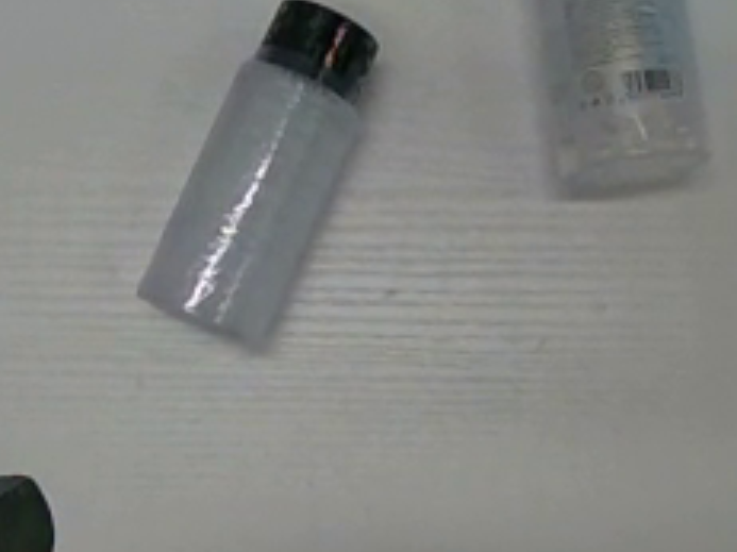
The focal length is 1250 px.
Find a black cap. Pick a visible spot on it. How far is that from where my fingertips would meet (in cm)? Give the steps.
Where the fingertips would meet: pixel (413, 507), depth ≈ 14.9 cm
Black cap: pixel (320, 43), depth ≈ 32.7 cm
Forward = object depth − fingertip depth = 32.7 − 14.9 = 17.8 cm
Right of the fingertips ≈ -3.1 cm
Down from the fingertips ≈ -10.1 cm
Straight-line distance = √(forward² + right² + down²) = √(17.8² + (-3.1)² + (-10.1)²) = 20.7 cm
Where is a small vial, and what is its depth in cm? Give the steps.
Position in the image: (263, 183)
Edge pixels: (199, 323), (340, 13)
Size in pixels = √((340 − 199)² + (323 − 13)²) = 341 px
Actual size ≈ 9.0 cm
Depth = focal length × actual size / size in pixels = 1250 × 9.0 / 341 = 33.0 cm
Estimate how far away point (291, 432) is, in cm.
34.9
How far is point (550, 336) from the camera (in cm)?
35.4
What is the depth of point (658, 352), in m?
0.356
